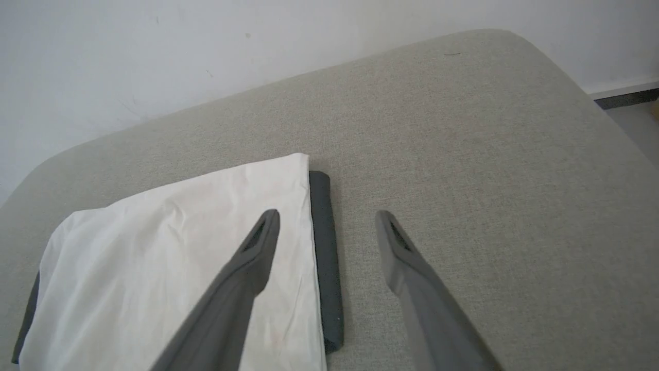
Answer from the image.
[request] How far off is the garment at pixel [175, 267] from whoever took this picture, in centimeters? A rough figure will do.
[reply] About 25 cm.
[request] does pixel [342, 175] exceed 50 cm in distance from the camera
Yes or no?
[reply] No.
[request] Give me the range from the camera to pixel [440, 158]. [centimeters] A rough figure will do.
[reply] About 25 cm.
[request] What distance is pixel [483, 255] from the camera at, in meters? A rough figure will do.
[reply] About 0.19 m.
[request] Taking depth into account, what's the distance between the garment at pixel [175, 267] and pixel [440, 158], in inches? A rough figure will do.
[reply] About 11 in.
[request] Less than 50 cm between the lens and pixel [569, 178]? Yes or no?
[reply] Yes.
